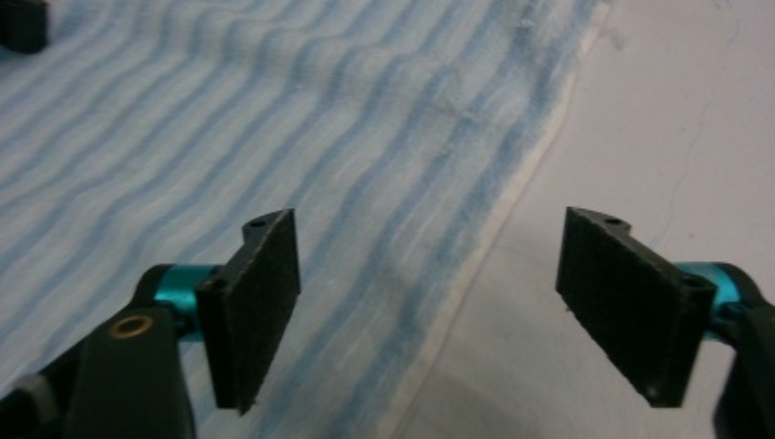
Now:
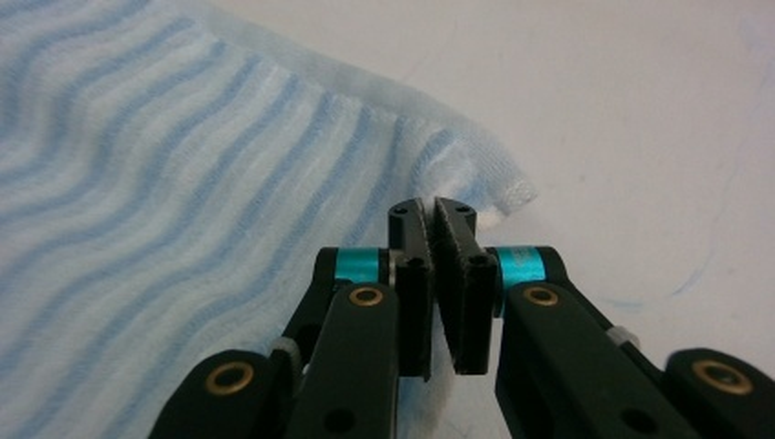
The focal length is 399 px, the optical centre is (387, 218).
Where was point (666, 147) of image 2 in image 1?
[625, 116]
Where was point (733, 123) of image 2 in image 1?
[696, 87]
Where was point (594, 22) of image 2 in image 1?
out of view
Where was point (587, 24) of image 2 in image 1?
out of view
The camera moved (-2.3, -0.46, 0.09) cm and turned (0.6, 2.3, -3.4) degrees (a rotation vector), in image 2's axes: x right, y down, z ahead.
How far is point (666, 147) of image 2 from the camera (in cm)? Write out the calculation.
Same point in image 1: (625, 116)
Lens distortion: small
Corrected for the turn = (625, 116) rotated by (-0.6, -2.3, 3.4) degrees = (609, 136)
Disparity in x = 609 - 666 = -57 px
Pixels from centre = 609 - 387 = 222 px
Depth = (focal length * move right - pixels from centre * move ahead) / disparity = (399 * (-2.3) - 222 * 0.09) / (-57) = (-917.7 - 19.98) / (-57) = -937.68 / (-57) = 16.5 cm
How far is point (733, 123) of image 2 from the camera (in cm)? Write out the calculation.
Same point in image 1: (696, 87)
Lens distortion: small
Corrected for the turn = (696, 87) rotated by (-0.6, -2.3, 3.4) degrees = (677, 113)
Disparity in x = 677 - 733 = -56 px
Pixels from centre = 677 - 387 = 290 px
Depth = (focal length * move right - pixels from centre * move ahead) / disparity = (399 * (-2.3) - 290 * 0.09) / (-56) = (-917.7 - 26.1) / (-56) = -943.8 / (-56) = 16.9 cm
